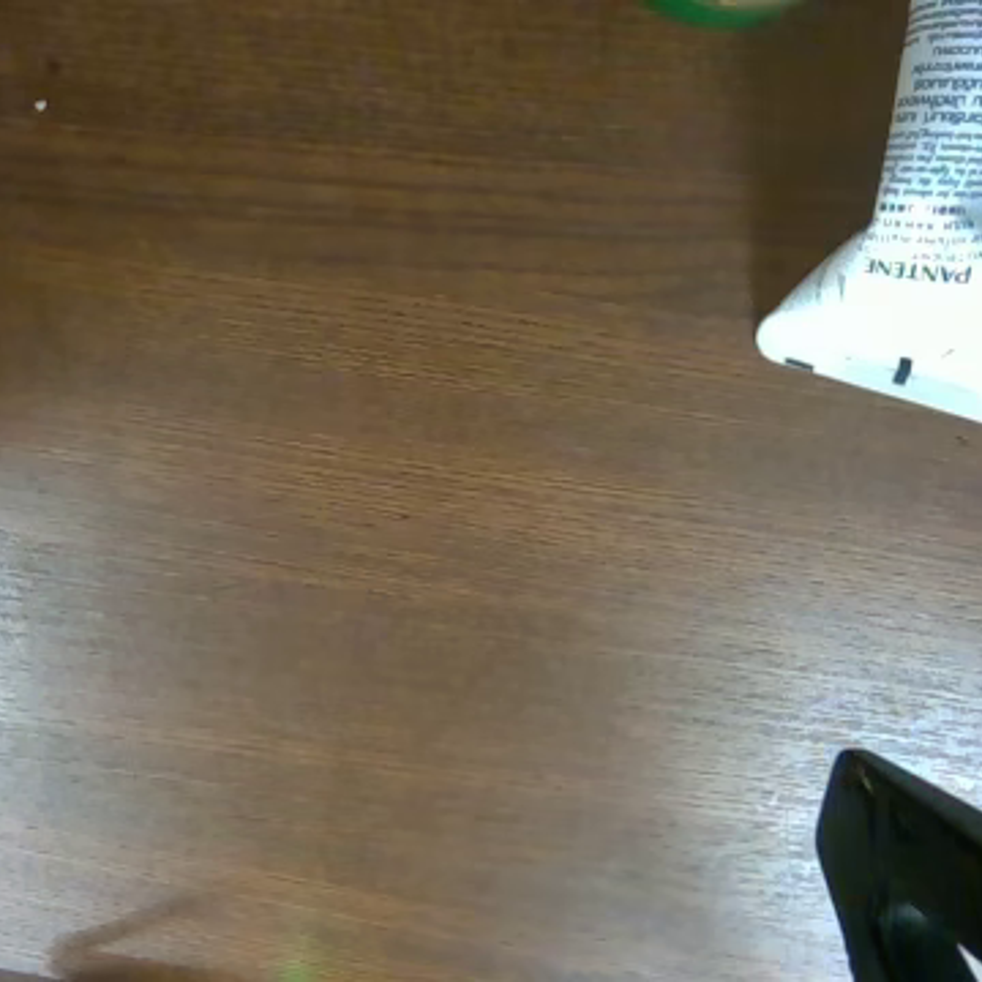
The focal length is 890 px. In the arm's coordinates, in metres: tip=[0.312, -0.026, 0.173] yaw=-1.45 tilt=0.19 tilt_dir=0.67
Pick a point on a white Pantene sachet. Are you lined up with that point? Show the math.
White Pantene sachet: at (928, 315)
Spot straight below the gripper: (447, 429)
Offset right in the picture: about 0.113 m
Offset up in the picture: about 0.042 m
Picture right, in the arm's axes = (cos(yaw), sin(yaw)) = (cos(-1.45), sin(-1.45)) = (0.121, -0.993)
Picture up, in the arm's axes = (-sin(yaw), cos(yaw)) = (0.993, 0.121)
Move = offset right * picture right + offset up * picture up = 0.113 * (0.121, -0.993) + 0.042 * (0.993, 0.121) = (0.055, -0.107) m
New position = tip + move = (0.312, -0.026) + (0.055, -0.107) = (0.367, -0.133) m
Length of the move = sqrt(0.055^2 + (-0.107)^2) = 0.120 m
Lined up (within 0.02 m)? 0.120 >= 0.02, so no
